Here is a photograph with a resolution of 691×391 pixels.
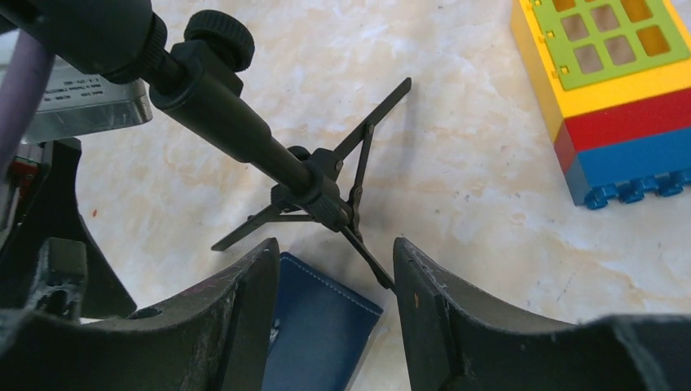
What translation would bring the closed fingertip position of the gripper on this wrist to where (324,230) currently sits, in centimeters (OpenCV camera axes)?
(-1.0, 0.2, 9.3)

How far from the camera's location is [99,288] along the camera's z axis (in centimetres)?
20.9

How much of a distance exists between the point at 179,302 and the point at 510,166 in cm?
19.5

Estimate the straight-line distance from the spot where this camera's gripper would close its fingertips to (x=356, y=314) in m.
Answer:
0.07

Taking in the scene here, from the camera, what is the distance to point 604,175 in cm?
16.6

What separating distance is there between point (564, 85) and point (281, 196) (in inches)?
6.23

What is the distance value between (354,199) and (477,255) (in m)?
0.08

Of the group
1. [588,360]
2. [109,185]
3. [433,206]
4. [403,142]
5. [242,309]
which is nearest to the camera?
[588,360]

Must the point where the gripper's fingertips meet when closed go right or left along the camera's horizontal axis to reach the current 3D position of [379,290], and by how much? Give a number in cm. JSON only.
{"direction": "right", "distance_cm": 2.5}

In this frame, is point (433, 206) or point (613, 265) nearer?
point (613, 265)

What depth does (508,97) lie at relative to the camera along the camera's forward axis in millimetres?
226

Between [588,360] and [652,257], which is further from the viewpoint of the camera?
[652,257]

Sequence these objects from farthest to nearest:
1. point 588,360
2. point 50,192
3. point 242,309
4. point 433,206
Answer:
point 433,206 > point 50,192 > point 242,309 > point 588,360

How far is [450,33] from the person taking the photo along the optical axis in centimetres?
25.8

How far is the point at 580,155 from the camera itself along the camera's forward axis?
0.17m

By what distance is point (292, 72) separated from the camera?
0.990 feet

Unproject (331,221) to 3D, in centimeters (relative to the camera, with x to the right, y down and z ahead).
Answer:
(-0.8, 1.3, 18.6)

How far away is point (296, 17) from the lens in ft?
1.06

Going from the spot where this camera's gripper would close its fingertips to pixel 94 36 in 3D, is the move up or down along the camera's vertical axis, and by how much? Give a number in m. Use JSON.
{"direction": "up", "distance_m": 0.059}

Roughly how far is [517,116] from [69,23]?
22.2 centimetres

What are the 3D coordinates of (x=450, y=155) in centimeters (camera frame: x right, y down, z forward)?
(6.7, -2.7, 22.7)

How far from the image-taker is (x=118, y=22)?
0.09 m

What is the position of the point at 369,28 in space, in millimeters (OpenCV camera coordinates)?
(20, -139, 287)

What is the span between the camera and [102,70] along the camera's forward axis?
89 mm

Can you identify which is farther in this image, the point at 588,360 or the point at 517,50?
the point at 517,50

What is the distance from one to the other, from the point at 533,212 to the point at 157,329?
0.20 metres

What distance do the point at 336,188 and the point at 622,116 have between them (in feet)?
0.48
